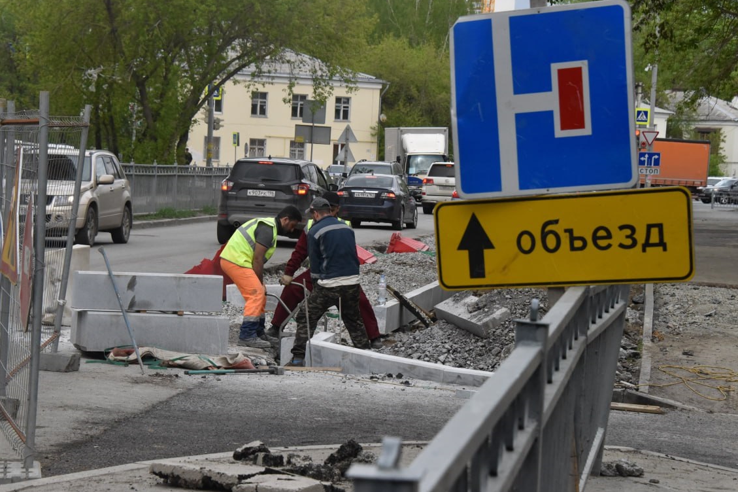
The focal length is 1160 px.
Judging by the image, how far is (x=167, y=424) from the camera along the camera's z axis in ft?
24.9

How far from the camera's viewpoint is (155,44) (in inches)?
1438

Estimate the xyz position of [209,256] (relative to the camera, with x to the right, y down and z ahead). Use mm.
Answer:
(-2850, 193, 20765)

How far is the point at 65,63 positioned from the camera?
37.5 m

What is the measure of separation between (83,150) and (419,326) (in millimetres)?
7201

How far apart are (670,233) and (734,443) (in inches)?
187

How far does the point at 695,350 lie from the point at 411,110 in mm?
64605

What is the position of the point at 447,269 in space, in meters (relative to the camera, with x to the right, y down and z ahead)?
(0.29, 0.09, 4.33)

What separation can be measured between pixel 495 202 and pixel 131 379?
5.68 meters

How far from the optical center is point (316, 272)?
11.5 m

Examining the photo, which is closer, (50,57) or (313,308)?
(313,308)

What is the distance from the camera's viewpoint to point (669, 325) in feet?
50.3

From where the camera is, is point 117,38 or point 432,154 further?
point 432,154

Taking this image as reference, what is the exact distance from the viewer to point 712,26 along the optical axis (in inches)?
1026

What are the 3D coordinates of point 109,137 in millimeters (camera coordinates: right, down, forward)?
(-8940, -3727, 39969)

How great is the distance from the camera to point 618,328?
20.0ft

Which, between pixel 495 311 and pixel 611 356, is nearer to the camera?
pixel 611 356

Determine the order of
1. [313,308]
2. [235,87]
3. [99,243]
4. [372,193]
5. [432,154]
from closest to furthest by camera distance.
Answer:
1. [313,308]
2. [99,243]
3. [372,193]
4. [432,154]
5. [235,87]

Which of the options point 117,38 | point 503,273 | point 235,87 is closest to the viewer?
point 503,273

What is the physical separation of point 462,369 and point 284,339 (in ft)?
7.90

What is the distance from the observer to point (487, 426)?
7.15 ft

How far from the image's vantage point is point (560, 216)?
13.9ft

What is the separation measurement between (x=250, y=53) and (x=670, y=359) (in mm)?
28511
